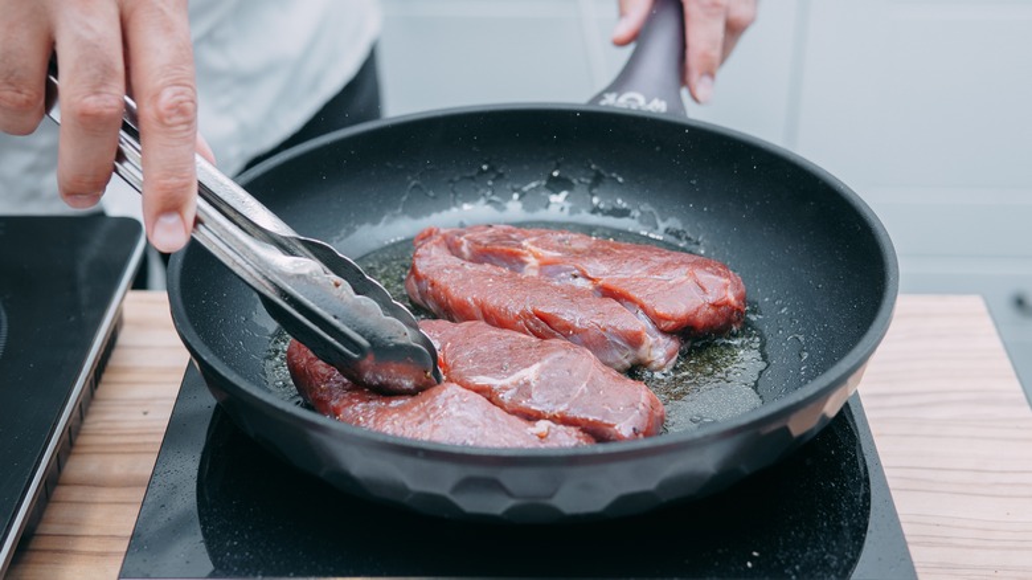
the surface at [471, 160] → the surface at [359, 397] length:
20.5 cm
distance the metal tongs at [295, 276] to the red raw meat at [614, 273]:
17.3 cm
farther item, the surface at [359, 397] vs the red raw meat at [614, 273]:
The red raw meat at [614, 273]
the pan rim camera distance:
47.8 cm
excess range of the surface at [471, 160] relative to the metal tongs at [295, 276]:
21.1 cm
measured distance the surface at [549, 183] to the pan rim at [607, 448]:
28.1 cm
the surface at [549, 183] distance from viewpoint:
74.0 cm
